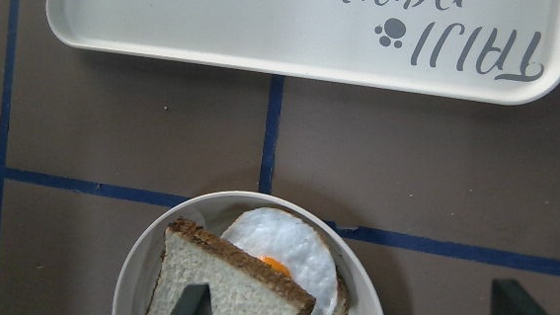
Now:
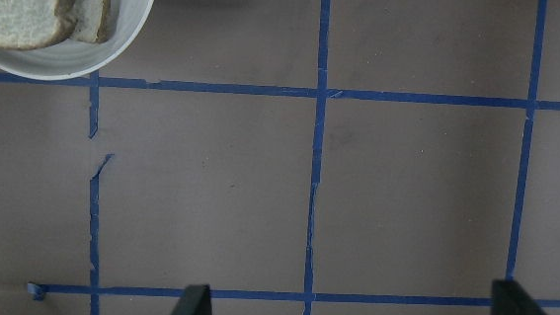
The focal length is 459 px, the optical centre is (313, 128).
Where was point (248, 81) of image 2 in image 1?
[505, 244]
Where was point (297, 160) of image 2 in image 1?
out of view
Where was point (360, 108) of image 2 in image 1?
out of view
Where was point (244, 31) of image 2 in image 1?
[506, 160]
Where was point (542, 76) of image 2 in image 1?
out of view
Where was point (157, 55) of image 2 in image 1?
[358, 187]
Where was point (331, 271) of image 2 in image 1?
out of view
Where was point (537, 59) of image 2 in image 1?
out of view
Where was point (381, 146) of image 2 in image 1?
out of view
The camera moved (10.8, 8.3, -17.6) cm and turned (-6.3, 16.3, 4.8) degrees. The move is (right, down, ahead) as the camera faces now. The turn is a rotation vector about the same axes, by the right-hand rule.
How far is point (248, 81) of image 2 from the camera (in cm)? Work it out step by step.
Match in image 1: (505, 244)
Lens distortion: small
With the camera's turn undone = (505, 244) rotated by (6.3, -16.3, -4.8) degrees = (368, 175)
Parallax in x = 368 - 248 = 120 px
Pixels from centre = 368 - 313 = 55 px
Depth = (focal length × move right - pixels from centre × move ahead) / parallax = (459 × 10.8 - 55 × (-17.6)) / 120 = (4957.2 - (-968)) / 120 = 5925.2 / 120 = 49.4 cm
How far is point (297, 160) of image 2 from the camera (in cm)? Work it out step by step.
Match in image 1: out of view, so can't triangulate
Depth by eye ≈ 50.8 cm
